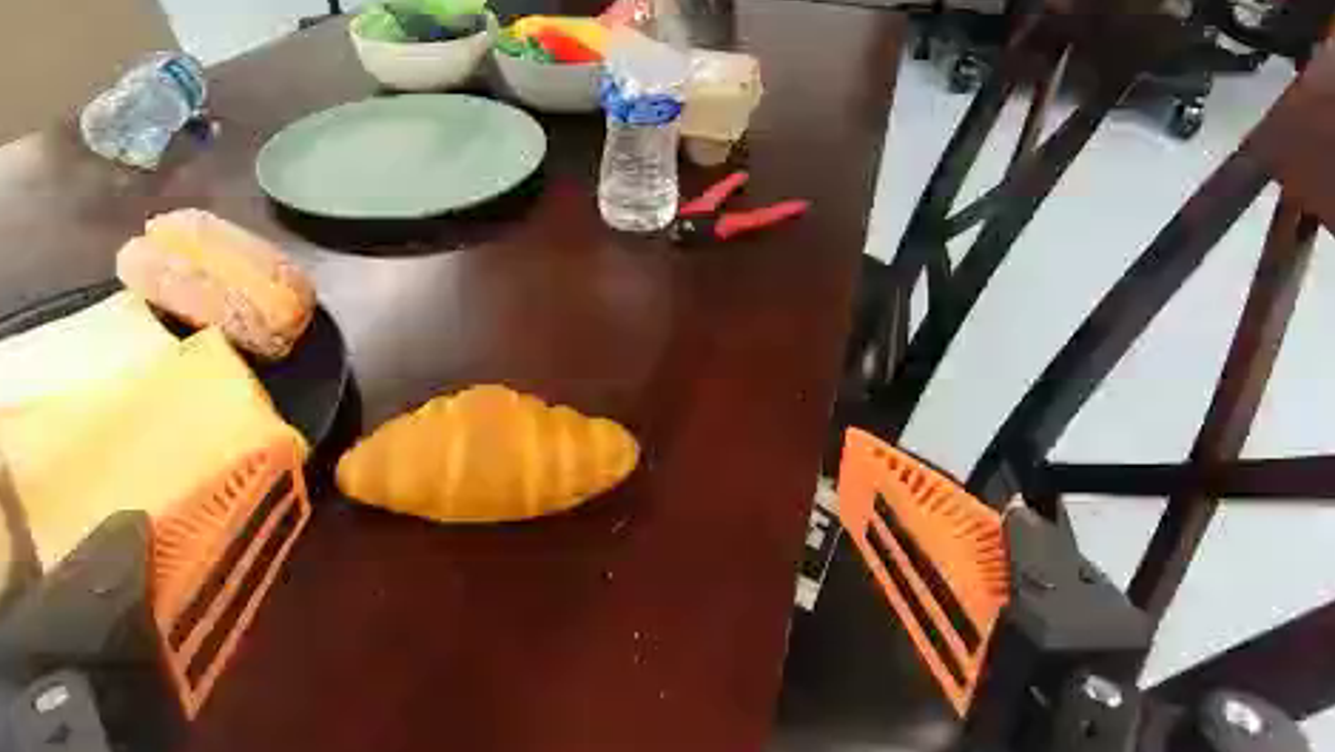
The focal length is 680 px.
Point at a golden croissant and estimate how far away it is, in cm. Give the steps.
Position in the image: (482, 457)
Endpoints: (345, 454), (639, 454)
Apparent size = 639 - 345 = 294 px
True size ≈ 13.9 cm
Distance from the camera = focal length × true size / apparent size = 680 × 13.9 / 294 = 32.1 cm
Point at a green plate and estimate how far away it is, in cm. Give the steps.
Position in the image: (408, 158)
Endpoints: (257, 156), (542, 156)
Apparent size = 542 - 257 = 285 px
True size ≈ 24.8 cm
Distance from the camera = focal length × true size / apparent size = 680 × 24.8 / 285 = 59.2 cm
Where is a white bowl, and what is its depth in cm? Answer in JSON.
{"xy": [414, 66], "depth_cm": 72.4}
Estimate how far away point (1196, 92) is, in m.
2.414
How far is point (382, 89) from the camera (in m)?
0.771
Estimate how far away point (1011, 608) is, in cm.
11.4
